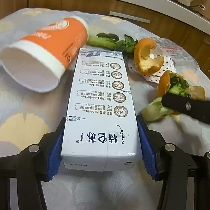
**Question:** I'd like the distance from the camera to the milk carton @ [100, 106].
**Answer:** Roughly 4.4 inches.

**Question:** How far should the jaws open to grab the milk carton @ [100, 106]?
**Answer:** roughly 2.1 inches

